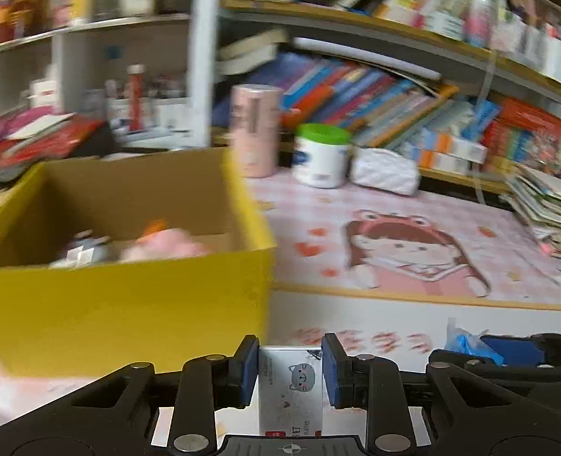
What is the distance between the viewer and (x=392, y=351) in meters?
0.309

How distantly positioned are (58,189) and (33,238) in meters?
0.075

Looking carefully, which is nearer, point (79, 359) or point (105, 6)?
point (79, 359)

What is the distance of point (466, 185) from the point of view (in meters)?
0.707

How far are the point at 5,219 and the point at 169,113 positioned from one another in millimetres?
671

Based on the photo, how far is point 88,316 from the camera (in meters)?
0.210

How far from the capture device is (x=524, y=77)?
0.599 m

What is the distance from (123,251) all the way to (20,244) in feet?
0.464

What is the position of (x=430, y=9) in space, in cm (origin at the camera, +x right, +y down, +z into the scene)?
(31.6, -48.4, 58.6)

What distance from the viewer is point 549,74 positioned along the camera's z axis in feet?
1.725

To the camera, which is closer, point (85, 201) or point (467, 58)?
point (85, 201)

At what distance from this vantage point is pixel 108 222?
1.321 ft

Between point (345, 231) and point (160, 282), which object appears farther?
point (345, 231)

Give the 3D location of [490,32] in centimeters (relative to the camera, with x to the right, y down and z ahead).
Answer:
(45.0, -44.5, 56.2)

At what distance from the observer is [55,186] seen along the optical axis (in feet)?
1.169

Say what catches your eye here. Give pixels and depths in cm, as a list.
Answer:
- white quilted pouch [386, 169]: 62.5 cm
- pink cylinder [254, 129]: 59.3 cm
- yellow cardboard box [117, 296]: 20.8 cm
- green-lidded white jar [321, 155]: 59.6 cm

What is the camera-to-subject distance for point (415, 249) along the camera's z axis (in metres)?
0.484

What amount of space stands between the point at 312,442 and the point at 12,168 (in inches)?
26.99
